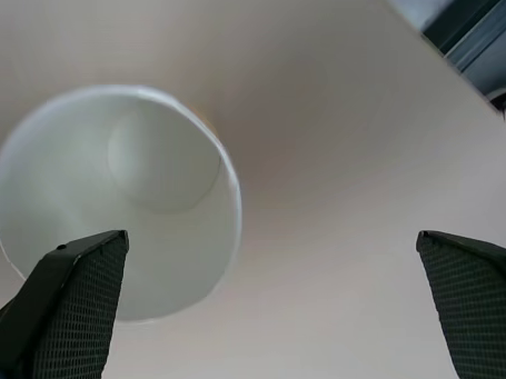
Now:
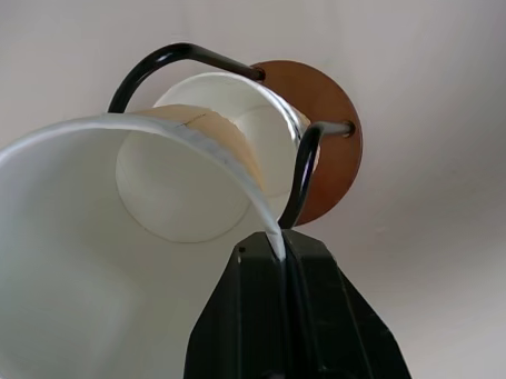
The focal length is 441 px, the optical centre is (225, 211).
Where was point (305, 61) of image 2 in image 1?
out of view
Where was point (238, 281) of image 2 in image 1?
on the gripper
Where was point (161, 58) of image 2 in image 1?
moved
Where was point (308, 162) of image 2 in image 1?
moved
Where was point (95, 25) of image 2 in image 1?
out of view
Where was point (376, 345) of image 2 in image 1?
on the gripper
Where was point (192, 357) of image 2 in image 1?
on the gripper
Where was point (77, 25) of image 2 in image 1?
out of view
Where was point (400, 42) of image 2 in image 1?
out of view
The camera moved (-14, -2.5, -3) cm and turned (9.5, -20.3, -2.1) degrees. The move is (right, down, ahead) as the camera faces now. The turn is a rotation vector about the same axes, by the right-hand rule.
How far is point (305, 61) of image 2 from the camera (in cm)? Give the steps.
In image 1: out of view, so can't triangulate
Depth ≈ 26.9 cm
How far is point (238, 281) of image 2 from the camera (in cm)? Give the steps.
In image 1: it moves with the camera, so can't triangulate
Depth ≈ 7.3 cm
